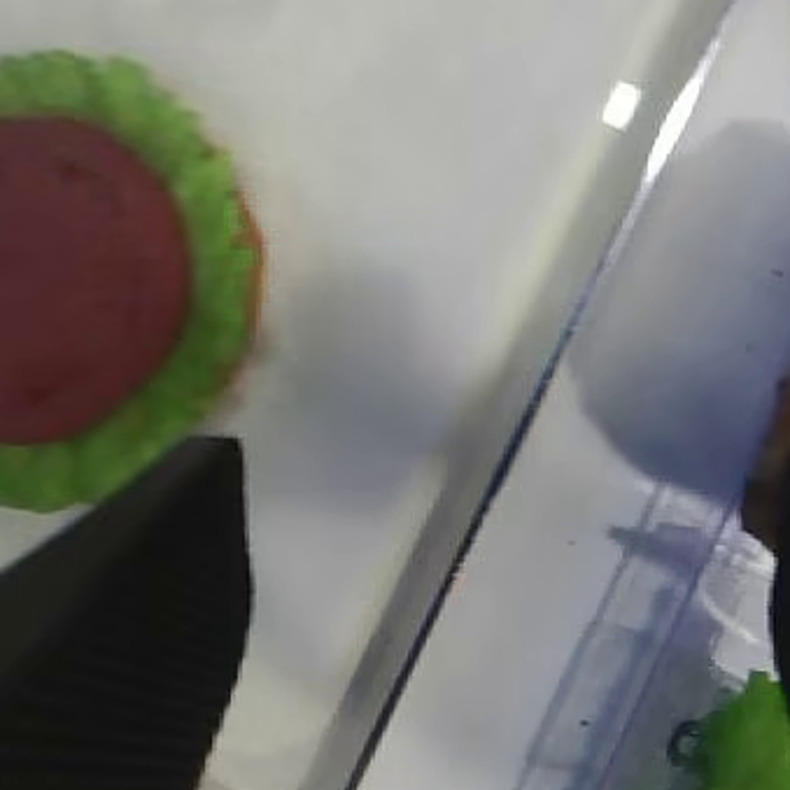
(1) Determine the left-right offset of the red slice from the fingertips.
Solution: Left 122 mm.
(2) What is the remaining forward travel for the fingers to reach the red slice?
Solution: ~160 mm.
